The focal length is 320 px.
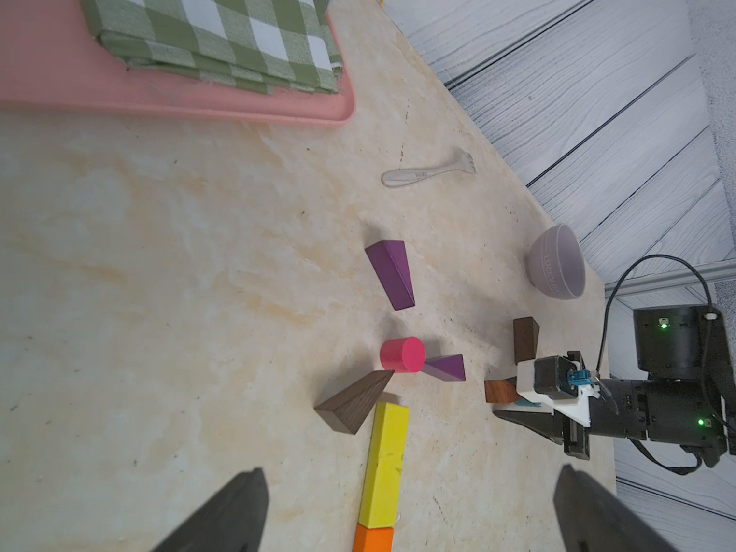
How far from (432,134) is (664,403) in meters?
0.365

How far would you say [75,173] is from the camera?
7.75 inches

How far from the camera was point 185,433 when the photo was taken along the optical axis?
7.80 inches

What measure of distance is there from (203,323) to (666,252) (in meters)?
0.942

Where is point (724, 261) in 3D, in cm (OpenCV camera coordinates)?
(86.0, -3.6, 69.5)

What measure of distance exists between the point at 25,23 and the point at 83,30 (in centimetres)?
2.3

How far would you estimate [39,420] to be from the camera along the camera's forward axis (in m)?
0.167

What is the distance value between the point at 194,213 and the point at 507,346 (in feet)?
1.298

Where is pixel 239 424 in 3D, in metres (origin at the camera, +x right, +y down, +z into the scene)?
(-0.082, 0.091, 0.216)

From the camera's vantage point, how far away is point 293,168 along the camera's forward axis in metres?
0.280

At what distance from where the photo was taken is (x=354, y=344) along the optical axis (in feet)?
0.925

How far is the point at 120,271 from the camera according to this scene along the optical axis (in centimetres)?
19.9

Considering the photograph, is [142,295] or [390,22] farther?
[390,22]

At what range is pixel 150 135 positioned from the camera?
223 mm

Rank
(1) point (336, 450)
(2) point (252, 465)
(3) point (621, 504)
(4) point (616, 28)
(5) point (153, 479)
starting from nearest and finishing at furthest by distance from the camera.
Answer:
(3) point (621, 504), (5) point (153, 479), (2) point (252, 465), (1) point (336, 450), (4) point (616, 28)

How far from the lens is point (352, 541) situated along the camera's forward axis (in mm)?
243

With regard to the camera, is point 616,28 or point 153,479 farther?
point 616,28

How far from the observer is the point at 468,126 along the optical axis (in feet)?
1.570

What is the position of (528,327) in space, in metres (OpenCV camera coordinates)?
(0.230, 0.070, 0.438)

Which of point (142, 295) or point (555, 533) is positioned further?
point (555, 533)

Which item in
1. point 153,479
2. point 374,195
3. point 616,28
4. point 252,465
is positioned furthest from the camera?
point 616,28

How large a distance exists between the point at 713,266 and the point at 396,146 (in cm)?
84.6

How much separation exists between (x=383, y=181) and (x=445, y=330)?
166mm
